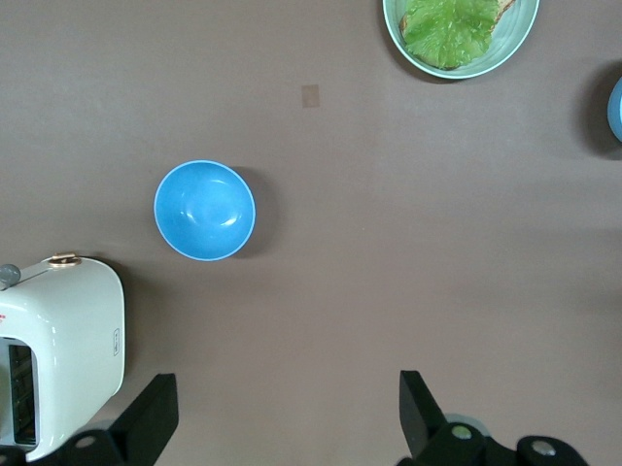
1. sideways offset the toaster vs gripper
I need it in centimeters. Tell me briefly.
It comes to 29 cm left.
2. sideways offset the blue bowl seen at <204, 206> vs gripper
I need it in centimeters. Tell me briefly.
It comes to 15 cm left.
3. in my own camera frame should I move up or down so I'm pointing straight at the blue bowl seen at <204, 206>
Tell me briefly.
Go up.
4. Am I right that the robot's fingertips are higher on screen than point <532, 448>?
Yes.
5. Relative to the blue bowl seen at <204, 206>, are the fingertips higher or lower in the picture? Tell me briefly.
The fingertips are lower in the picture.
